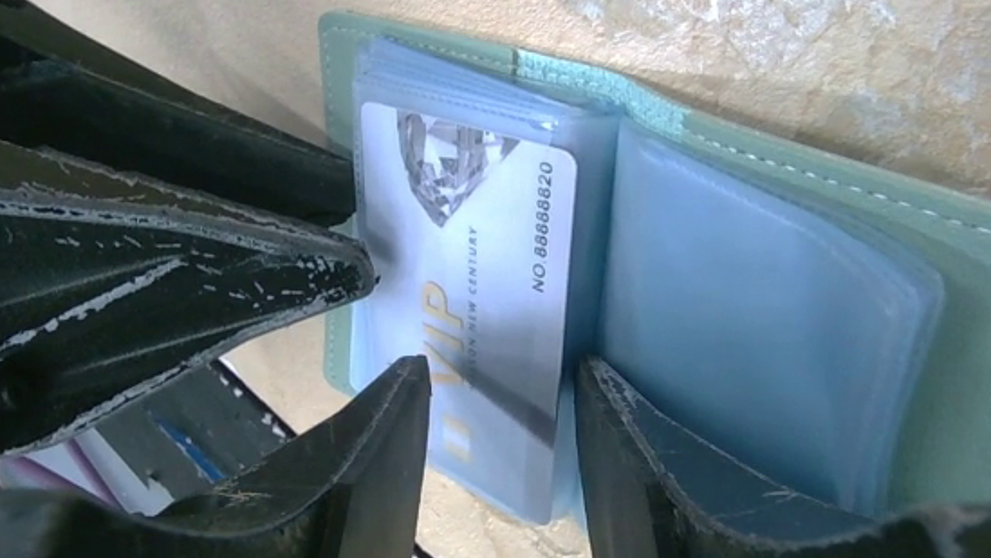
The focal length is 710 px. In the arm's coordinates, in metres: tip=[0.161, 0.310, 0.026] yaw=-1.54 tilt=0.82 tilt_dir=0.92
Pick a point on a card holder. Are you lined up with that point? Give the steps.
Card holder: at (982, 434)
Where the gripper would land if lowered vertically: (500, 371)
Error right in the image ≈ 0.082 m
Error up in the image ≈ 0.011 m (measured in the arm's xy plane; from this camera angle, the point appears below the landing spot)
Image right, in the arm's axes = (cos(yaw), sin(yaw)) = (cos(-1.54), sin(-1.54)) = (0.031, -1.000)
Image up, in the arm's axes = (-sin(yaw), cos(yaw)) = (1.000, 0.031)
Move = error right × image right + error up × image up = 0.082 × (0.031, -1.000) + 0.011 × (1.000, 0.031) = (0.014, -0.082) m
Goal = tip + move = (0.161, 0.310) + (0.014, -0.082) = (0.175, 0.228) m
Distance to move = √(0.014² + (-0.082)²) = 0.083 m
Lined up (within 0.02 m)? 0.083 ≥ 0.02, so no
